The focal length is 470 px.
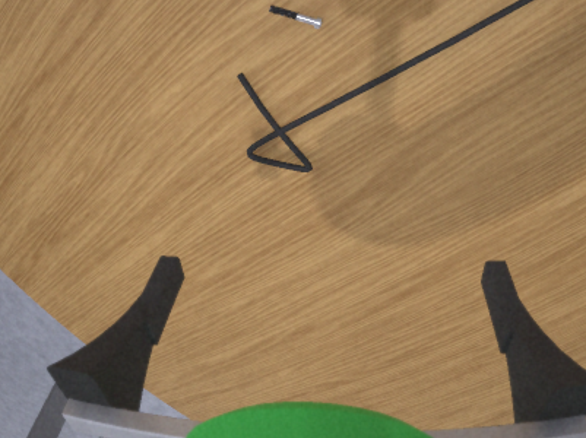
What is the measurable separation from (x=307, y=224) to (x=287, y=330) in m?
0.126

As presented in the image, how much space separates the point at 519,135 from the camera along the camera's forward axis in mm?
275

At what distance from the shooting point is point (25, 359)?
1.996 meters

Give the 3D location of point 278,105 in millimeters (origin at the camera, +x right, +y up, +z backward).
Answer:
(-10, 72, -292)

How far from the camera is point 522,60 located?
9.69 inches

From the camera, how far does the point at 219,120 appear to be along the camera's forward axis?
0.305 meters

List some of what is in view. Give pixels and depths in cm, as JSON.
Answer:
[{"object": "bolt", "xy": [297, 16], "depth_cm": 25.0}]

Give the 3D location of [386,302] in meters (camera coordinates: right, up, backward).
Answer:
(0.077, -0.071, -0.381)

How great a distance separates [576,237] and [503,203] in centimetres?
7.4

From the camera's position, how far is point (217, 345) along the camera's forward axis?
1.484 ft

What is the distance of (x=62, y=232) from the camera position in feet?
1.306

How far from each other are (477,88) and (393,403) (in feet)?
1.151

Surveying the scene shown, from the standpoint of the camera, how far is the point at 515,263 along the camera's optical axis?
13.28 inches

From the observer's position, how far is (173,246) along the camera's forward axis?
0.381 metres
